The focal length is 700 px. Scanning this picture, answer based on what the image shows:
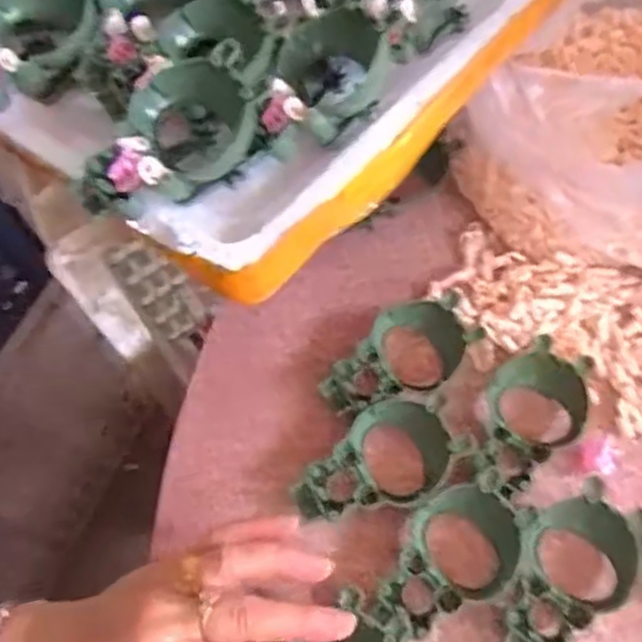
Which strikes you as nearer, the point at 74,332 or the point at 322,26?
the point at 322,26

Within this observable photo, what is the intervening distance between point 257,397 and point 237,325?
0.05 metres

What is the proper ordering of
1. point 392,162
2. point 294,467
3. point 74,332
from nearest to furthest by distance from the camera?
point 392,162, point 294,467, point 74,332

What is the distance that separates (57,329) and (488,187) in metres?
0.71

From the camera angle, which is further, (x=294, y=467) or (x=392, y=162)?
(x=294, y=467)

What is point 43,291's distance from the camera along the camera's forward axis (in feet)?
3.10

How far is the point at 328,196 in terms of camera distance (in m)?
0.34

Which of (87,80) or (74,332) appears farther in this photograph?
(74,332)

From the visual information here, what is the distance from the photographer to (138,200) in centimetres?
34.0

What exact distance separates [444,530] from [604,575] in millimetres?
93

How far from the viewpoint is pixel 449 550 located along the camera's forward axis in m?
0.40

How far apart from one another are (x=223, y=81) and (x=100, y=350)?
761mm

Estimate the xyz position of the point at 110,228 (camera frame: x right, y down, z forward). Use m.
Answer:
(-0.110, -0.050, 0.396)

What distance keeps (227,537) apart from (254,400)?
99 millimetres

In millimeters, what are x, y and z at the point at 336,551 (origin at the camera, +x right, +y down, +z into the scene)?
(11, 131, 410)

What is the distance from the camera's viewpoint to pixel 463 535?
1.319 feet

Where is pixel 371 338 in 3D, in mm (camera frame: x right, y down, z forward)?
(34, 11, 446)

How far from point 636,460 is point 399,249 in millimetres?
207

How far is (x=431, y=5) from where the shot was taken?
1.268 feet

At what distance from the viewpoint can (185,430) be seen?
44.8 cm

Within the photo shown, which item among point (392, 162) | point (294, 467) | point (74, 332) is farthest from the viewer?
point (74, 332)

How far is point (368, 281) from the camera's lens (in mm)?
486

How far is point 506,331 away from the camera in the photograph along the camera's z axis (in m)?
0.44
